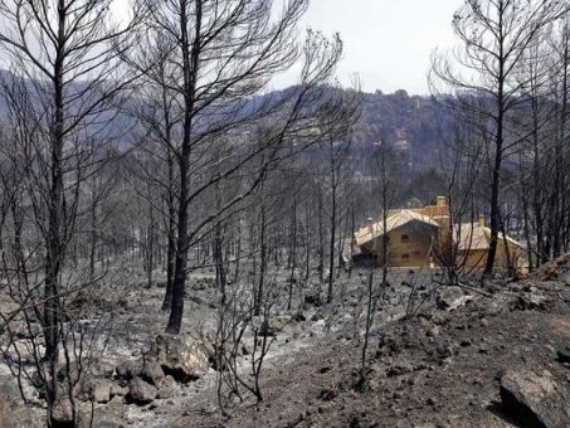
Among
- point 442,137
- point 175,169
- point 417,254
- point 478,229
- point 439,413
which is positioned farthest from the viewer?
point 417,254

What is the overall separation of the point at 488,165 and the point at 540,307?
6234 mm

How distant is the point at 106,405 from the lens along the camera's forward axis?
5.79 metres

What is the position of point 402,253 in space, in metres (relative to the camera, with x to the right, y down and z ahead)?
(7.73, 2.63, 34.01)

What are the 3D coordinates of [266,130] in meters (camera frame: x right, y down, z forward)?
(-0.38, -1.66, 10.06)

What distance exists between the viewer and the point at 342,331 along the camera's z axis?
892 centimetres

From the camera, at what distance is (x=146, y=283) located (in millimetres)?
21783

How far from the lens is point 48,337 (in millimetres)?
6061

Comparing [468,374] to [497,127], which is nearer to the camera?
[468,374]

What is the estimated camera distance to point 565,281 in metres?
7.21

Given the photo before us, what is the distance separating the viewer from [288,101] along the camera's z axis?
29.9ft

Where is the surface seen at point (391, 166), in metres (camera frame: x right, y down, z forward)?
(5.10, -2.26, 24.55)

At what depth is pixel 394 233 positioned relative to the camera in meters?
33.6

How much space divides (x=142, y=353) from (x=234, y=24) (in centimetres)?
567

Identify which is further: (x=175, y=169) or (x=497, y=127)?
(x=175, y=169)

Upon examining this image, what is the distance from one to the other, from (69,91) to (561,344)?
6518 millimetres

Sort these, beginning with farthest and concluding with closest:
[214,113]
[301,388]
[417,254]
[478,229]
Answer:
[417,254] → [478,229] → [214,113] → [301,388]

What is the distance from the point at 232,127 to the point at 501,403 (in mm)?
6749

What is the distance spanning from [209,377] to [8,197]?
12.7ft

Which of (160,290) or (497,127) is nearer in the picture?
(497,127)

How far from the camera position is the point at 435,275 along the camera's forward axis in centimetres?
1504

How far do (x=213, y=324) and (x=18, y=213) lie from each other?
6904 millimetres

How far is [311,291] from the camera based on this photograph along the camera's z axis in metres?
20.0
